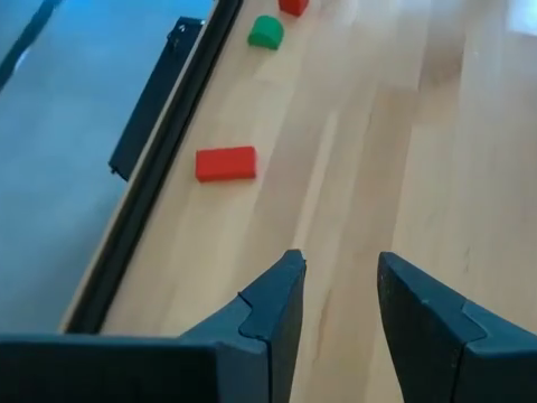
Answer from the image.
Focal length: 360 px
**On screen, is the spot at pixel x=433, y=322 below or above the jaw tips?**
Below

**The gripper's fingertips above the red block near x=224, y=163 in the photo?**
No

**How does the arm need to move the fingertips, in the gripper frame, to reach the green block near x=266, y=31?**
Left by 6.2 centimetres; up by 10.4 centimetres; forward by 38.0 centimetres

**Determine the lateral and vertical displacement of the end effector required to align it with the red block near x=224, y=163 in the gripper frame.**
Left by 9.8 centimetres; down by 3.1 centimetres

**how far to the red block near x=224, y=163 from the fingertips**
Roughly 28.5 centimetres

